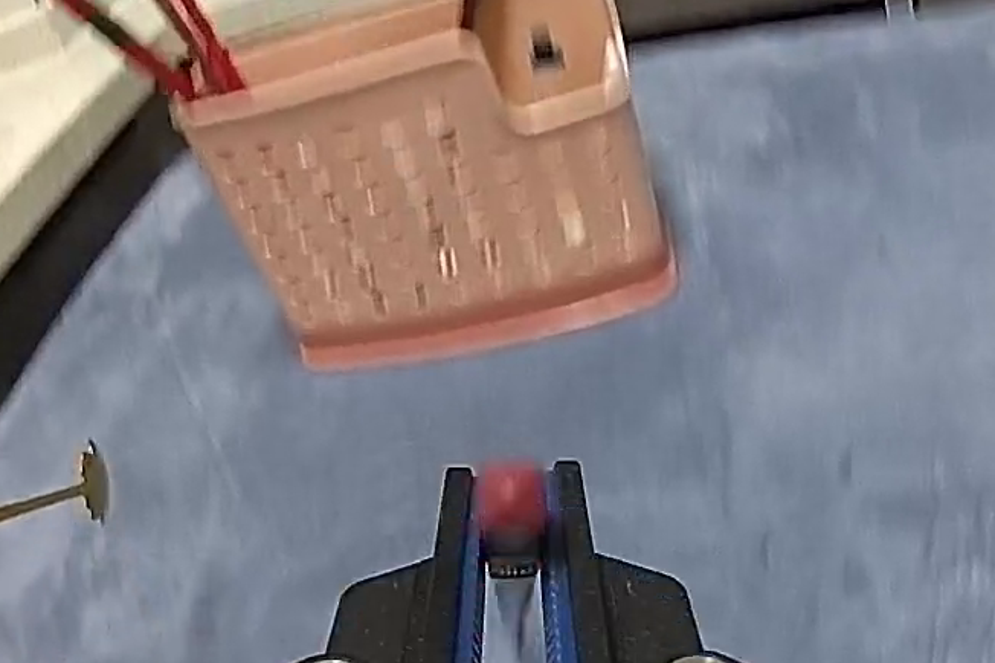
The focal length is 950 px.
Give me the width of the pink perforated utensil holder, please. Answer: 178 mm
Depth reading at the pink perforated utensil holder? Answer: 386 mm
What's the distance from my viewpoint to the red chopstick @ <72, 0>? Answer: 322 mm
